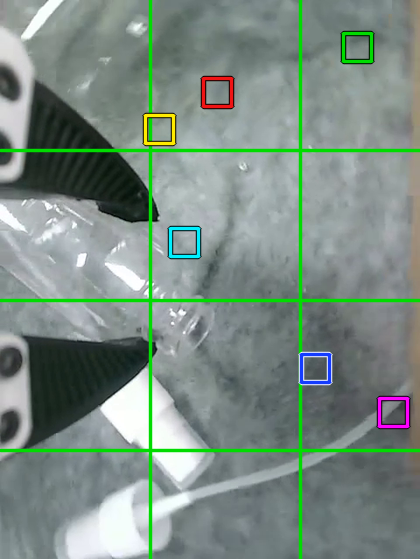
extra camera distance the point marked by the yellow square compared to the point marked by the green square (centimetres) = 3.3
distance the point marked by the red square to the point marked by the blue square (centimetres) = 11.6
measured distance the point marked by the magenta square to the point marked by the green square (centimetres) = 12.6
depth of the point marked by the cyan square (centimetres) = 16.5
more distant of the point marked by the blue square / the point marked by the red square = point marked by the red square
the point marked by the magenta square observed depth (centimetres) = 12.7
